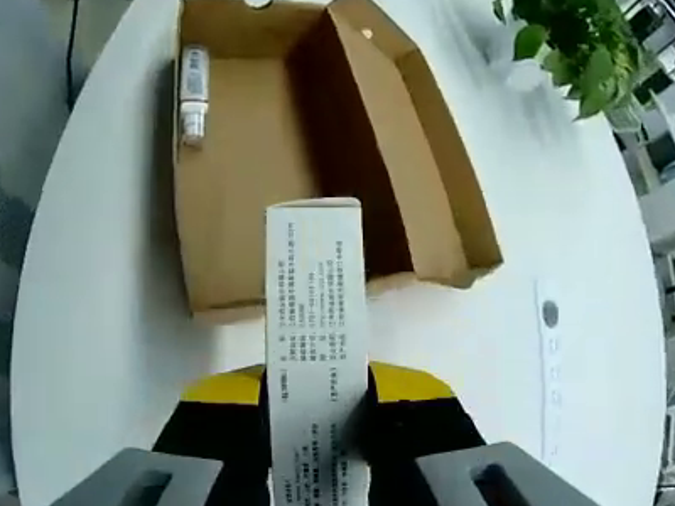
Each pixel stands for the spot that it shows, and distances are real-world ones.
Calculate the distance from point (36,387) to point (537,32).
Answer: Roughly 72.0 centimetres.
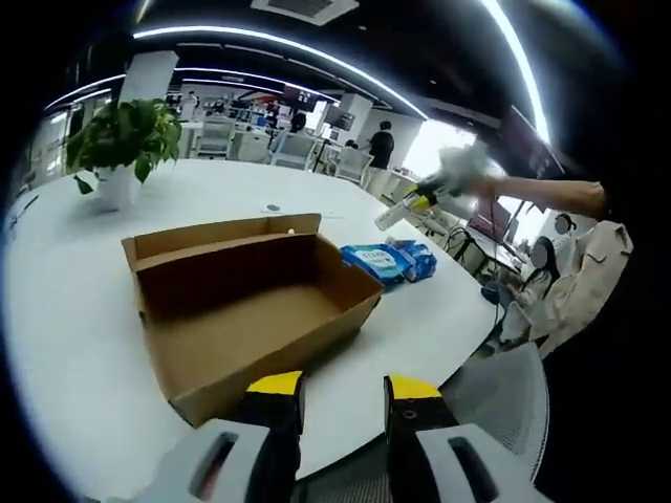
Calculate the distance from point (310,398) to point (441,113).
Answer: Roughly 548.5 centimetres.
